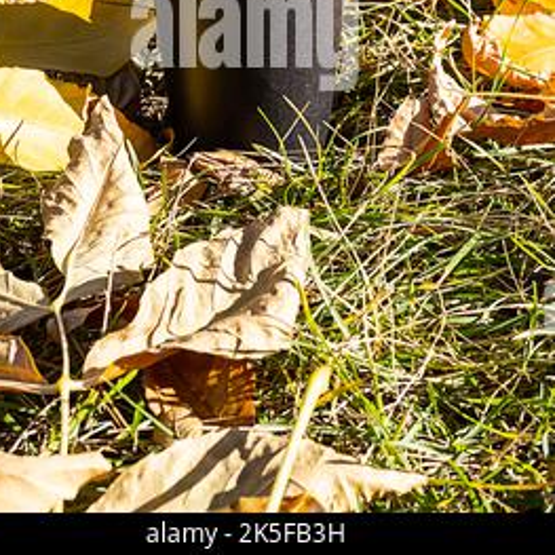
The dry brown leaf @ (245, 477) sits 643 mm from the camera.
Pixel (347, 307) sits 731 mm from the camera.
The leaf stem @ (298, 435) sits 637 mm from the camera.
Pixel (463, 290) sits 747 mm from the camera.
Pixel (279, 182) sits 797 mm from the camera.
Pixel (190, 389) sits 694 mm from the camera.
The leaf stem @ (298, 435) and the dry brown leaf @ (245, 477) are 23 mm apart.
